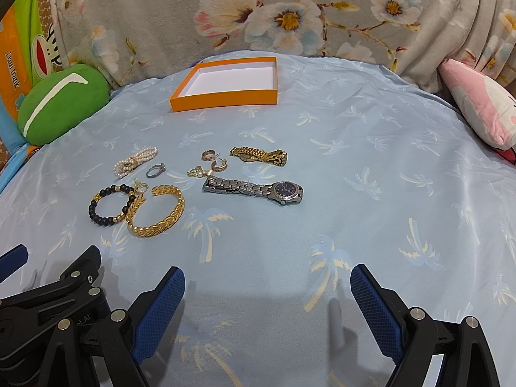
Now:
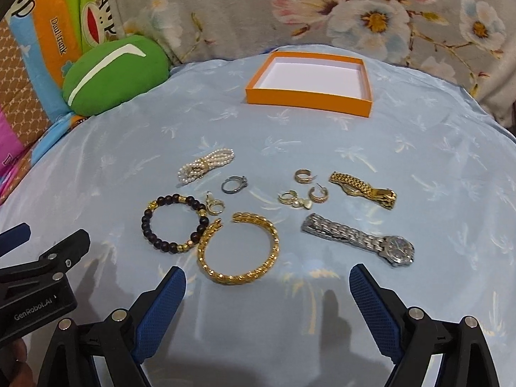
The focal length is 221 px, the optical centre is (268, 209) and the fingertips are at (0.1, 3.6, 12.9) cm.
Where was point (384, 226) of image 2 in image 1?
[276, 178]
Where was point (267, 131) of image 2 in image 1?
[185, 130]
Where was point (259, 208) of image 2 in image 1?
[172, 183]
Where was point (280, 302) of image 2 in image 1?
[185, 242]
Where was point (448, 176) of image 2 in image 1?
[350, 135]
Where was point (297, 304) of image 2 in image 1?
[197, 241]
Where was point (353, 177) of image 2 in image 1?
[249, 147]
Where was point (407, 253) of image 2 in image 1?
[294, 192]
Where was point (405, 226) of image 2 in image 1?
[298, 176]
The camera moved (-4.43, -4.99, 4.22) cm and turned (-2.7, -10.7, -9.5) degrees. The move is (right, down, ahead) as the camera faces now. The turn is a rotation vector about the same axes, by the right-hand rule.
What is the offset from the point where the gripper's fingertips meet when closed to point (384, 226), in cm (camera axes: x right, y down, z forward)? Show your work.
Match in image 1: (276, 178)
Lens distortion: too large to triangulate
Estimated depth: about 16.6 cm
Right of the camera: about 9.7 cm
Down from the camera: about 1.4 cm
Offset = (right, down, depth) - fingertips = (9.7, 1.4, 16.6) - (0.1, 3.6, 12.9) = (9.6, -2.2, 3.7) cm
Between the fingers? no
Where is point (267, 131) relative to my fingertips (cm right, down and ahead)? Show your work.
Match in image 1: (185, 130)
Lens distortion: too large to triangulate
Estimated depth: about 27.2 cm
Right of the camera: about -0.1 cm
Down from the camera: about -10.1 cm
Offset = (right, down, depth) - fingertips = (-0.1, -10.1, 27.2) - (0.1, 3.6, 12.9) = (-0.2, -13.7, 14.3) cm
Between the fingers? no
